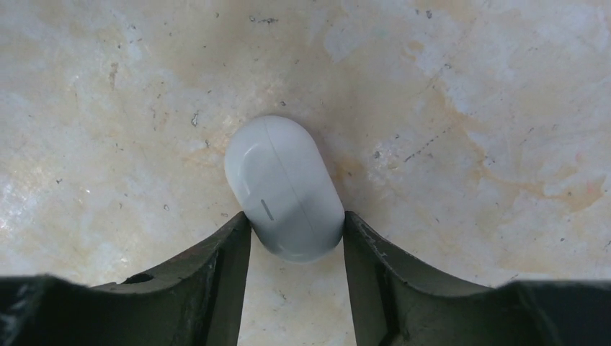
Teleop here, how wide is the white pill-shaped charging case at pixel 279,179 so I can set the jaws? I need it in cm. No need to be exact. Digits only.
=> 4
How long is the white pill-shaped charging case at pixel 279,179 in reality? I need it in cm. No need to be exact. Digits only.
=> 7
